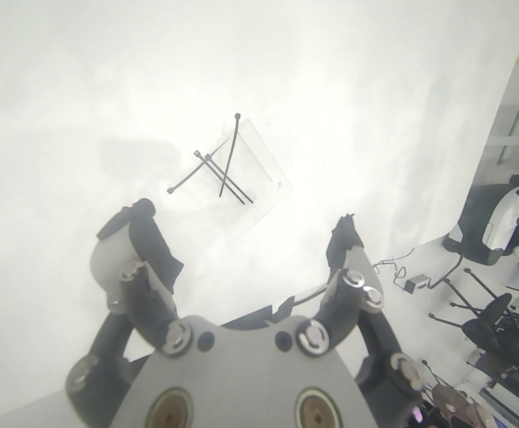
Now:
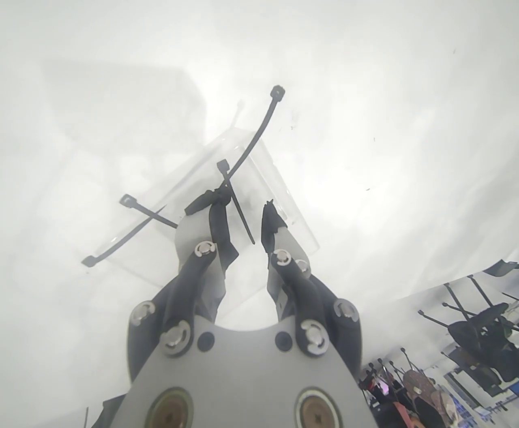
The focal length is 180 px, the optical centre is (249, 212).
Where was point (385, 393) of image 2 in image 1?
[419, 419]
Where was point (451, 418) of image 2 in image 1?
out of view
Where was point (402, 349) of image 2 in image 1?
[424, 362]
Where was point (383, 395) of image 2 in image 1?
[418, 422]
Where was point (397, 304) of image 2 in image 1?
[406, 309]
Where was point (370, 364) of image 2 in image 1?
hidden
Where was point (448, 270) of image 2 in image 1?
[411, 233]
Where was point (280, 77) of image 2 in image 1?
[257, 98]
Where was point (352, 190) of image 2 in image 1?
[314, 164]
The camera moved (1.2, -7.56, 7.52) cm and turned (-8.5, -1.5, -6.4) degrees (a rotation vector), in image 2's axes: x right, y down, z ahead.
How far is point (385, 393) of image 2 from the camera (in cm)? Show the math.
Same point in image 1: (419, 419)
Lens distortion: small
Corrected for the turn = (419, 419) rotated by (8.5, 1.5, 6.4) degrees = (382, 384)
Shift in y = 384 - 393 = -9 px, too small to triangulate
Depth by eye ≈ 277.7 cm
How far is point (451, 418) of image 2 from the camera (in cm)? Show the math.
Same point in image 1: out of view, so can't triangulate
Depth by eye ≈ 215.8 cm
